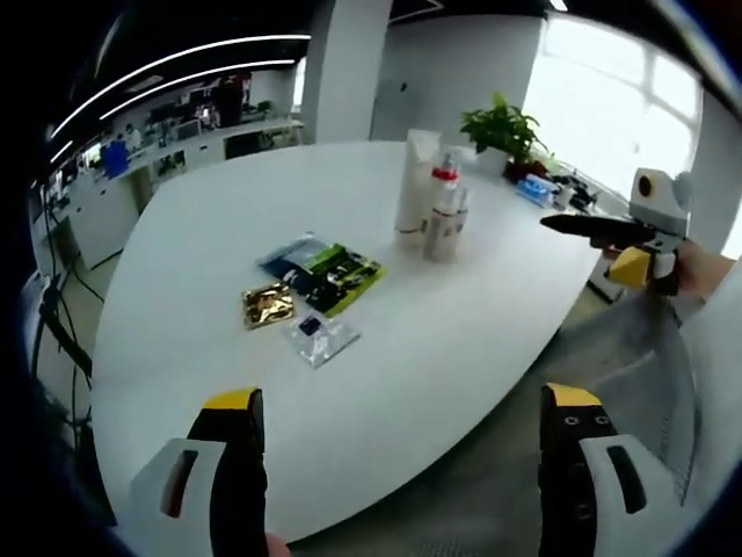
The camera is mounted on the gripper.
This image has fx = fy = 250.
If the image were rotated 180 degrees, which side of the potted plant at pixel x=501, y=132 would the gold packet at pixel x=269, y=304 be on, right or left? right
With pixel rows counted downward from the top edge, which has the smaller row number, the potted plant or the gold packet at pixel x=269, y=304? the potted plant
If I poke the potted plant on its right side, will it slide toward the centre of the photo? yes
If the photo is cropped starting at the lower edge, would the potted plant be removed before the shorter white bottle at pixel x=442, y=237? no
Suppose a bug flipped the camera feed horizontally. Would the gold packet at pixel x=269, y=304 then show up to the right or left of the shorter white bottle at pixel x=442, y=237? right
